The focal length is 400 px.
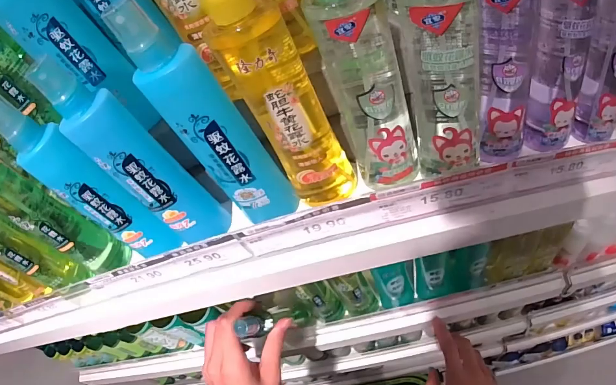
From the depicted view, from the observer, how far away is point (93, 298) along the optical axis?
34.9cm

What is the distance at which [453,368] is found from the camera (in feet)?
1.49

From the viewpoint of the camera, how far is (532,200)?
0.913 ft

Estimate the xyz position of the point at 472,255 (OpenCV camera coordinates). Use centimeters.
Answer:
(18.7, 6.6, 42.2)

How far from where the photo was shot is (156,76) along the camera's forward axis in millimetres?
206

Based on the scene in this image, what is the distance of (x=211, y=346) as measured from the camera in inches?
15.17

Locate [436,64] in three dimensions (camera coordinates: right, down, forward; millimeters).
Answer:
(69, -73, 203)

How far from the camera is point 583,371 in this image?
1.14m

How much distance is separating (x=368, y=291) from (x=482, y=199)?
248 millimetres

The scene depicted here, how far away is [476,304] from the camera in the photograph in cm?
49.7

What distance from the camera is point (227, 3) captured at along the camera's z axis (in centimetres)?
18.3

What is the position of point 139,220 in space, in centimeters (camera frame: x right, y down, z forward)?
(-13.5, 1.9, 30.1)

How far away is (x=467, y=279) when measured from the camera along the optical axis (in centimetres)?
48.3
